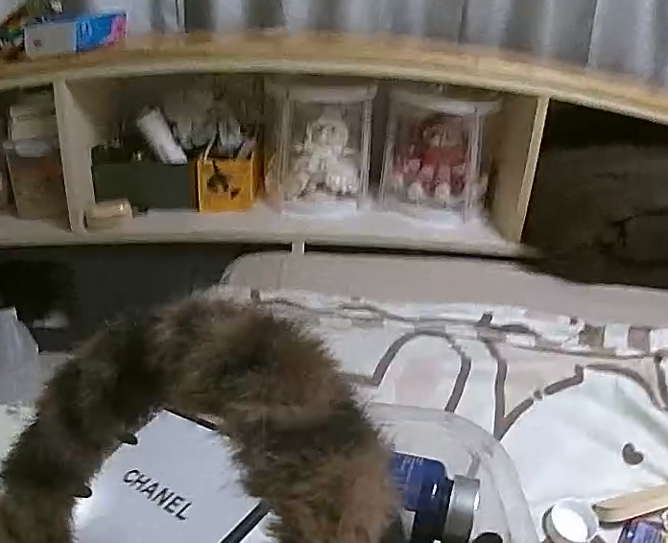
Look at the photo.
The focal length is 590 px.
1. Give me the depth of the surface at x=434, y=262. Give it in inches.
34.8 in.
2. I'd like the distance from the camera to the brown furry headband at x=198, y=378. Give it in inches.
4.2 in.
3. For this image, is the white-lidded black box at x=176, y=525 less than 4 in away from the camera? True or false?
False.
